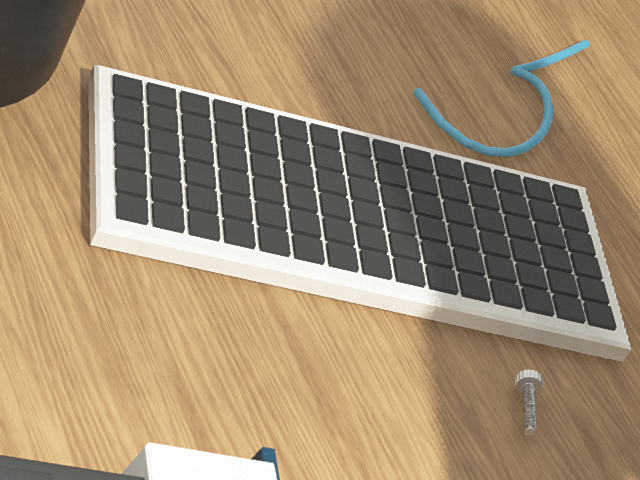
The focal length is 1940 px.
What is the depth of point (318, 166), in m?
1.049
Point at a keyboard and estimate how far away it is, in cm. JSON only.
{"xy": [345, 215], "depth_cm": 102.6}
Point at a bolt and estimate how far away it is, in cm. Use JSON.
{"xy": [529, 389], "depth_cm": 99.5}
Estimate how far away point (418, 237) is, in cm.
104.2
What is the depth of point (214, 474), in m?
0.668
